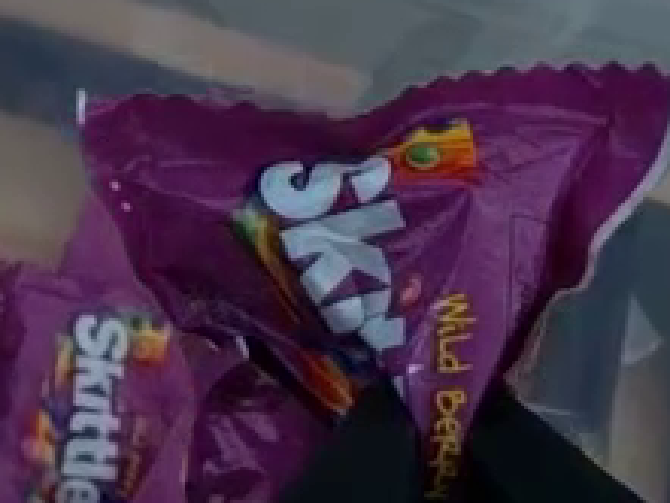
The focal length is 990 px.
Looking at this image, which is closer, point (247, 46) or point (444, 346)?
point (444, 346)

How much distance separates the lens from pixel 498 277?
0.100m

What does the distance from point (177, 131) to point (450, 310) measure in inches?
1.51

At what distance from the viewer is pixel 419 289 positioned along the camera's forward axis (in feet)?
0.328

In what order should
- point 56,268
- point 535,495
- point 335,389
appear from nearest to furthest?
point 535,495 < point 335,389 < point 56,268

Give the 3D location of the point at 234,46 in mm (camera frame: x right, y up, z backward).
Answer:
(-29, 58, -281)

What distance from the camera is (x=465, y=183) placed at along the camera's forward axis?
0.344 feet

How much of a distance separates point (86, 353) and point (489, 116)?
15.9cm

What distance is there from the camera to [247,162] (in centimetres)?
11.1

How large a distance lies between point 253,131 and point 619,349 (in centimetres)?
21.3

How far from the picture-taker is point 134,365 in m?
0.247

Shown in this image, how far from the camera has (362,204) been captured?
105 mm

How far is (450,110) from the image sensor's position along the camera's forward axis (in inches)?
4.40

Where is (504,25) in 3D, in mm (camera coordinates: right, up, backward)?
(26, 34, -150)

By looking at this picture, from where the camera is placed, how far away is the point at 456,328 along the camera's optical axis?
98 mm

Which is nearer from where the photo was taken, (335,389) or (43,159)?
(335,389)

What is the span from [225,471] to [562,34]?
0.086 meters
